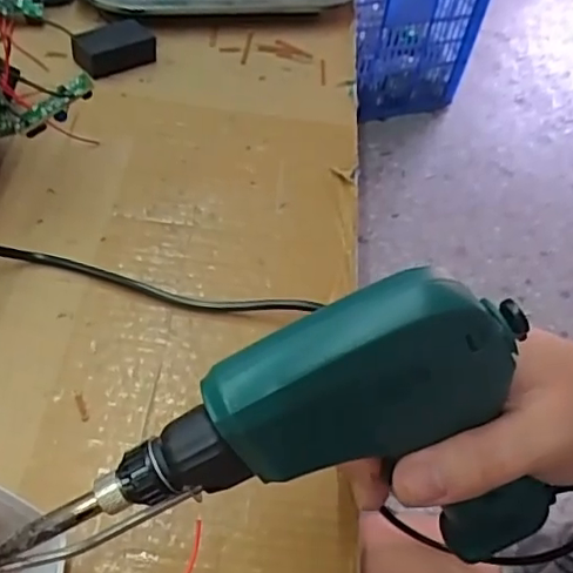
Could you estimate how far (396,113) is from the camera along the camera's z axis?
6.633 ft

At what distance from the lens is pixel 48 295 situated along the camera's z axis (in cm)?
32.1

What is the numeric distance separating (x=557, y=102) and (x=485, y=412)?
229.2 centimetres

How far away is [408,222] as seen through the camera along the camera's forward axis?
173.4 cm

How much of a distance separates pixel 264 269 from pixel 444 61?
1840 millimetres

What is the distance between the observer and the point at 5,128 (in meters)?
0.346

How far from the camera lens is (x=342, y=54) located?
1.675 ft

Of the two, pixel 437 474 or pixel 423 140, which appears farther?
pixel 423 140

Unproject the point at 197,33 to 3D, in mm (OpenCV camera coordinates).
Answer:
(-65, -180, 505)

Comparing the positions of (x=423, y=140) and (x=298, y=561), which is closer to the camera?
(x=298, y=561)

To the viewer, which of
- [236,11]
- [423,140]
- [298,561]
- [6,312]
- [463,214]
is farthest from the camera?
[423,140]

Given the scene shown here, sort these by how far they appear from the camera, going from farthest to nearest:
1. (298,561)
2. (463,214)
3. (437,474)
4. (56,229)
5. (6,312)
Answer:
(463,214)
(56,229)
(6,312)
(298,561)
(437,474)

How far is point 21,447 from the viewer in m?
0.264

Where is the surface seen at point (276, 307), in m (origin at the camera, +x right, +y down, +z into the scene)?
(-0.005, 0.010, 0.324)

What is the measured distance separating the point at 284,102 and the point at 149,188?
0.127 m

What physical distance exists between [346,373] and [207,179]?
229 mm

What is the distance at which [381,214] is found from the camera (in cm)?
172.9

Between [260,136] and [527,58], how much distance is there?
234.0 cm

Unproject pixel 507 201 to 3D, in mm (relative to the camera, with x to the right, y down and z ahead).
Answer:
(566, -214, 1839)

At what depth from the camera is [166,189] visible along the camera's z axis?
1.259 ft

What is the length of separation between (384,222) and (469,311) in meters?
1.536

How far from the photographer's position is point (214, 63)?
0.487 m

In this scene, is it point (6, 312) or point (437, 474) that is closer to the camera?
point (437, 474)
